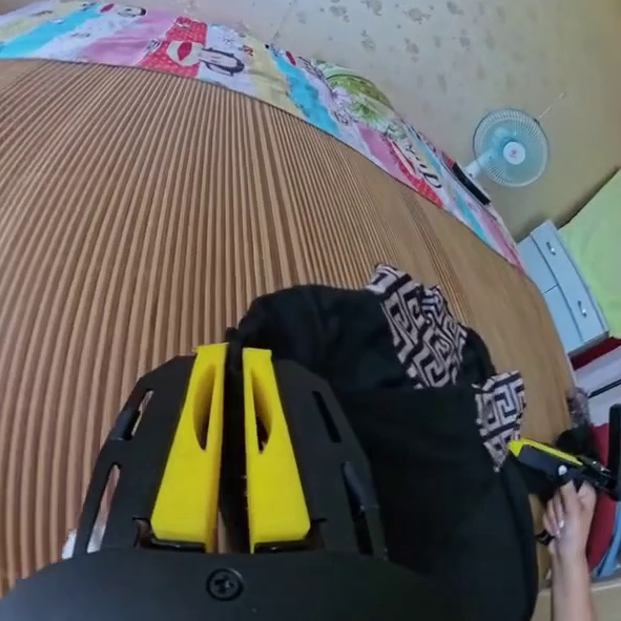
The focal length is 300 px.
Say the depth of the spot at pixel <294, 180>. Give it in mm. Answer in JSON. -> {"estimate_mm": 355}
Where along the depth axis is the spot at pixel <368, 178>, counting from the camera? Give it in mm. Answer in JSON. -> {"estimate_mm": 514}
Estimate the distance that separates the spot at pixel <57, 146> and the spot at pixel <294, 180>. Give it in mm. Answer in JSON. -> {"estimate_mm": 267}
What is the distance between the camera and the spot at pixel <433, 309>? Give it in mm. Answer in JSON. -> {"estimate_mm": 336}
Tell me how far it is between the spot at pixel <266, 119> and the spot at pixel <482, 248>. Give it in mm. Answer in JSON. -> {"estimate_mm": 651}
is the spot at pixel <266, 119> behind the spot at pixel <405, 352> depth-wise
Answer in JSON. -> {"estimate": true}
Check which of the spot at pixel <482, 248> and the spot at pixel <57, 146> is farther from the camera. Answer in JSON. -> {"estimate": "spot at pixel <482, 248>"}
